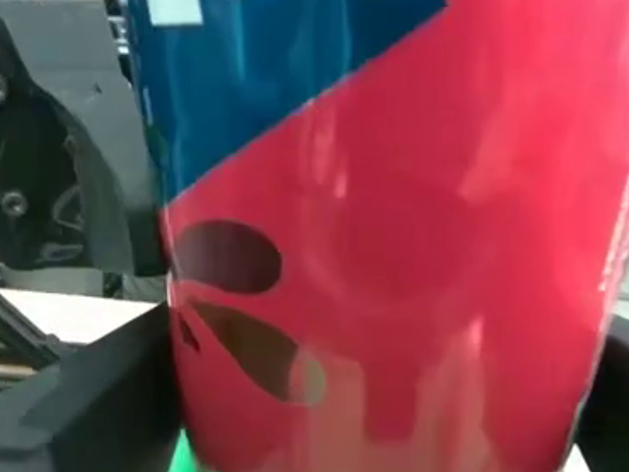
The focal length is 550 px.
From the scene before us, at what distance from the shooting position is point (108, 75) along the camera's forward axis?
0.348ft

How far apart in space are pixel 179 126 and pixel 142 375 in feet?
0.122

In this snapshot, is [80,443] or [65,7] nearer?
[80,443]

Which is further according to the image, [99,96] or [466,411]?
[99,96]

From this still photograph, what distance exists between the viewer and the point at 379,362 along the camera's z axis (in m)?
0.065

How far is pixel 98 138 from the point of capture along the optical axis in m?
0.084

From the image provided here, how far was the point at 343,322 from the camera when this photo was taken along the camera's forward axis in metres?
0.064

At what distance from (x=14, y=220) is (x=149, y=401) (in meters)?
0.065

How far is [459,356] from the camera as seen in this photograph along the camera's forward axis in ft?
0.211

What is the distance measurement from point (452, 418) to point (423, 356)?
0.010 m

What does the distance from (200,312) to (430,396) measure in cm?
3.1

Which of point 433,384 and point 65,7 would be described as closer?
point 433,384

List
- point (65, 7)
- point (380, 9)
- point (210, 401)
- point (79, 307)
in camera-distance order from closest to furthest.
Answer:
point (380, 9), point (210, 401), point (65, 7), point (79, 307)

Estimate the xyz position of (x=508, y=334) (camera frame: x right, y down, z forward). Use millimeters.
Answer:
(23, 11, 64)

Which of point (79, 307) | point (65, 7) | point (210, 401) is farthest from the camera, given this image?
point (79, 307)

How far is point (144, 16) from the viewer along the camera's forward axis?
0.199 ft

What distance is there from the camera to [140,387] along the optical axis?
7.8 cm

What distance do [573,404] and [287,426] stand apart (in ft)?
0.131

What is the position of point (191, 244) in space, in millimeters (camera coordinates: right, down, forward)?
(-15, 1, 68)

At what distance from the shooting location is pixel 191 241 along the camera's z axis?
6.8 cm

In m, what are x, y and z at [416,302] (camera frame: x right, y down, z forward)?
(0.011, 0.007, 0.061)

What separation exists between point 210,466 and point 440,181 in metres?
0.058

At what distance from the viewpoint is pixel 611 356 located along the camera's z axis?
83 millimetres
